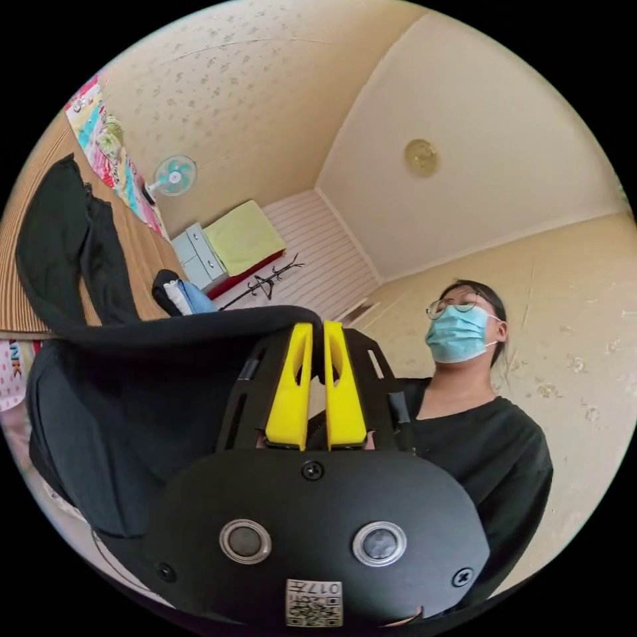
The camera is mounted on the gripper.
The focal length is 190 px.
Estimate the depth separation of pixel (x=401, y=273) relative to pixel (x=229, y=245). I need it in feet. It's 2.0 ft farther away.
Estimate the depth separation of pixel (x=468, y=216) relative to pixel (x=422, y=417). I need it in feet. It's 3.5 ft farther away.
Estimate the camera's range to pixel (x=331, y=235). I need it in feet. 9.8 ft.
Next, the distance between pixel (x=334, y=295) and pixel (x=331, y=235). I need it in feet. approx 3.5 ft
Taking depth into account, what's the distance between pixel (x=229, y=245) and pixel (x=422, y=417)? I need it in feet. The distance is about 8.8 ft.
